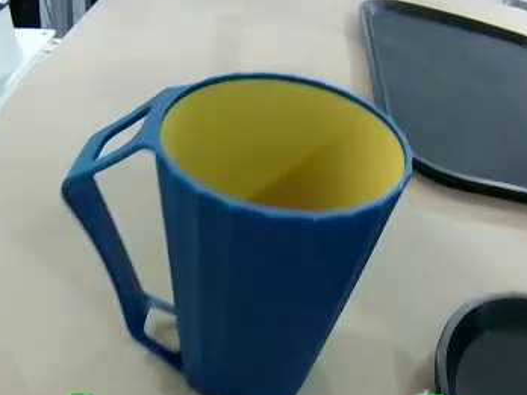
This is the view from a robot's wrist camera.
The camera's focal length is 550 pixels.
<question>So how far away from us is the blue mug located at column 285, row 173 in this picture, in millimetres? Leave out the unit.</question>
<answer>211</answer>
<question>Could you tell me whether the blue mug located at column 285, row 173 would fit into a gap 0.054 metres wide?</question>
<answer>no</answer>
